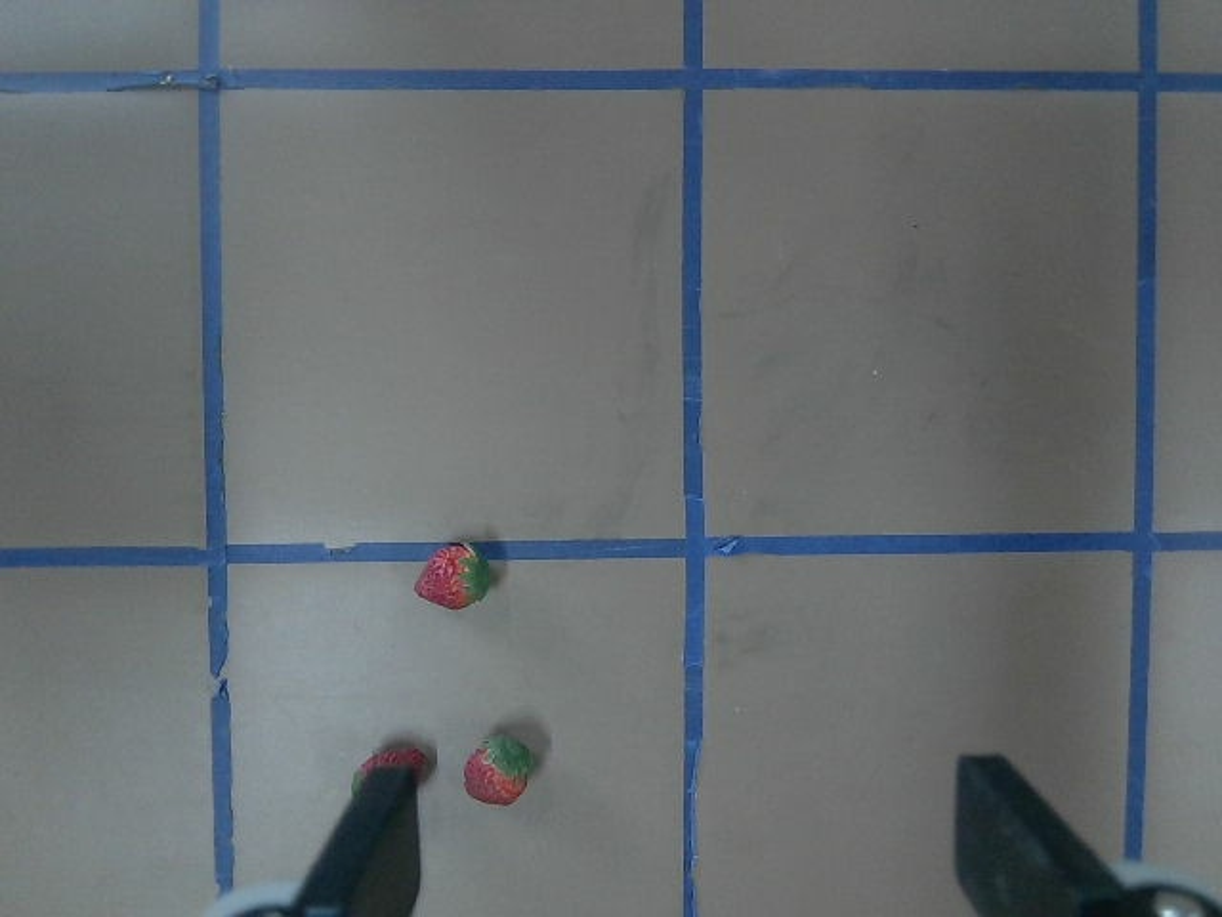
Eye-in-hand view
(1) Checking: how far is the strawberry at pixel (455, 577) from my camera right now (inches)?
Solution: 16.9
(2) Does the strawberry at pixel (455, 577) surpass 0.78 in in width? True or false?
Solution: True
